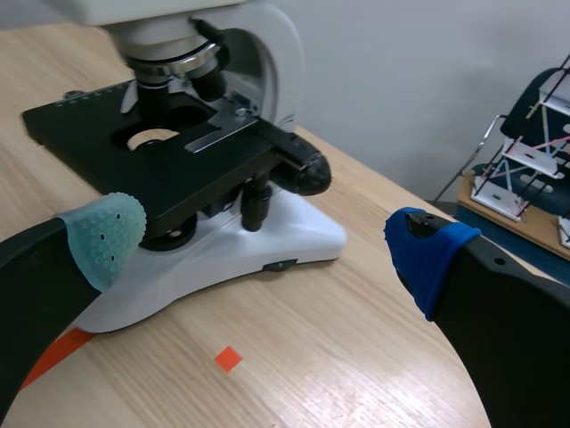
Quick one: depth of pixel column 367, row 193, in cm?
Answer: Estimated at 57.5 centimeters.
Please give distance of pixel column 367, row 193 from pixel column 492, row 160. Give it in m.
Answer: 0.884 meters or so.
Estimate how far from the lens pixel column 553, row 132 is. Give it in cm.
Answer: 106.7 centimeters or so.
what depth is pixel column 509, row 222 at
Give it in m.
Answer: Maybe 1.104 meters.
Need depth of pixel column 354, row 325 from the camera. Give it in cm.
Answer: It's roughly 39.5 centimeters from the lens.
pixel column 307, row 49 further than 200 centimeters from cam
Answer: no
